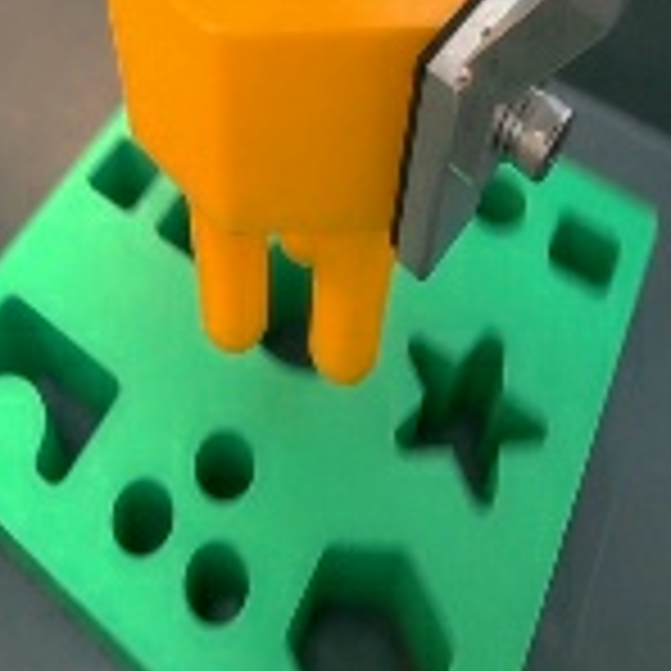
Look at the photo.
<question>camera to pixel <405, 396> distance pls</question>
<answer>~27.0 centimetres</answer>
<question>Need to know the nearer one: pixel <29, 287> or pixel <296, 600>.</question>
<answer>pixel <296, 600></answer>
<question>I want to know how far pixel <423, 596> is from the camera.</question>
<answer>~24.6 centimetres</answer>
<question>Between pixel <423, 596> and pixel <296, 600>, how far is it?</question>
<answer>~4.3 centimetres</answer>
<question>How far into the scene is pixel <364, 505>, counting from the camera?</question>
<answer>~25.1 centimetres</answer>
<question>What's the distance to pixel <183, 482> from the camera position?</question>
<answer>~24.9 centimetres</answer>
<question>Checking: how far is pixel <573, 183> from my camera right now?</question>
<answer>~31.8 centimetres</answer>
